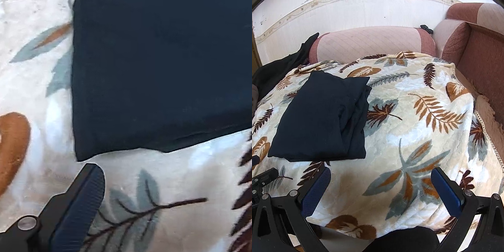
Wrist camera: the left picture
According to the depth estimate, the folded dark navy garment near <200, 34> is 207 millimetres from the camera.
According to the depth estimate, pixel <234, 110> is 174 millimetres from the camera.
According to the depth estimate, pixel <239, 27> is 199 millimetres from the camera.
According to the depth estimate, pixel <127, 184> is 186 millimetres from the camera.
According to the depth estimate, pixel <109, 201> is 185 millimetres from the camera.
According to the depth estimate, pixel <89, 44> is 227 millimetres from the camera.
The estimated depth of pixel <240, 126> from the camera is 184 millimetres.
